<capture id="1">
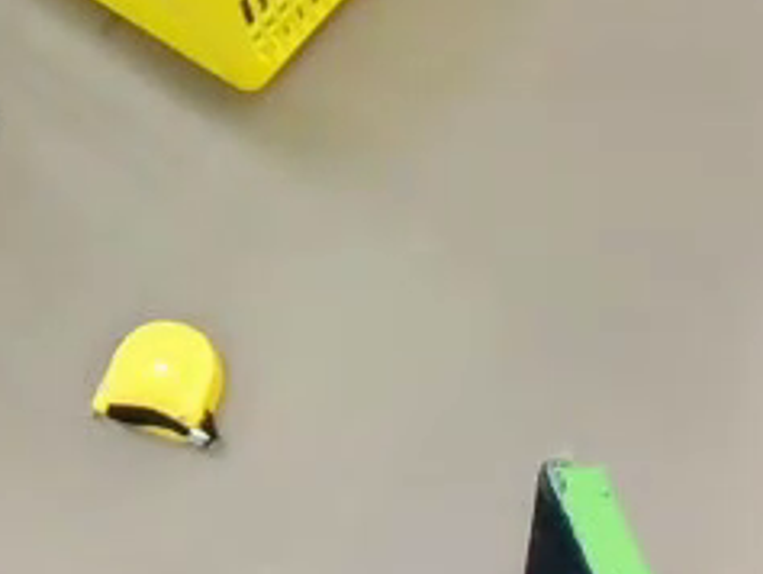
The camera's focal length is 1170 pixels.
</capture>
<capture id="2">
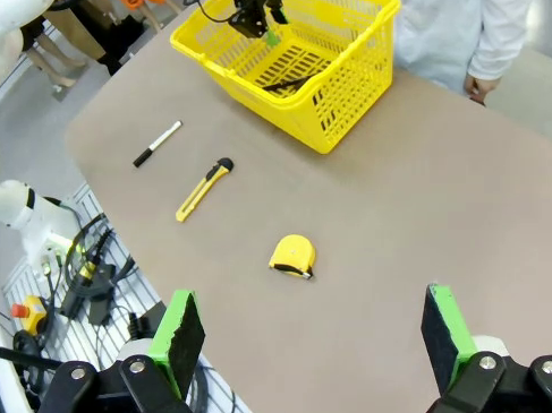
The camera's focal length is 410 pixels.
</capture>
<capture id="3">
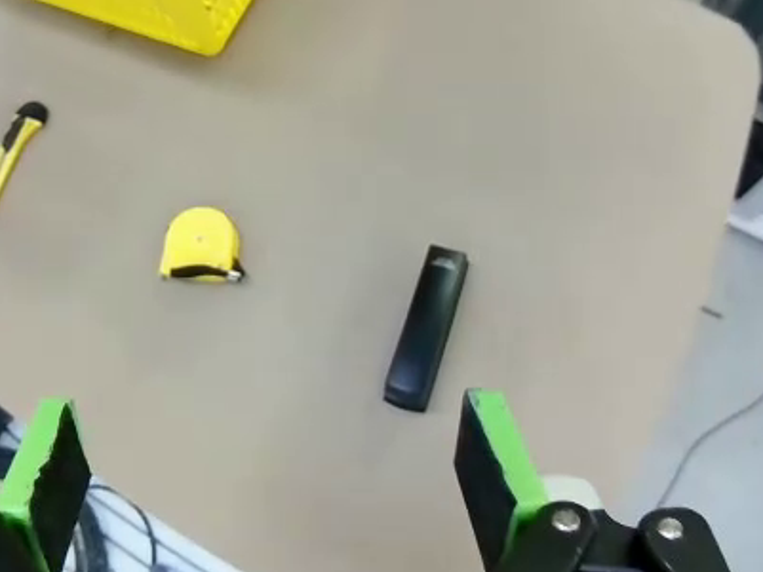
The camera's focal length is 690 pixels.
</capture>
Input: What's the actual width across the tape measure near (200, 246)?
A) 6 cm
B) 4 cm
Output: A) 6 cm
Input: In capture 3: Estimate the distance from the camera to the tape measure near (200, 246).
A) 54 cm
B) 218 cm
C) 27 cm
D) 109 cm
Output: A) 54 cm
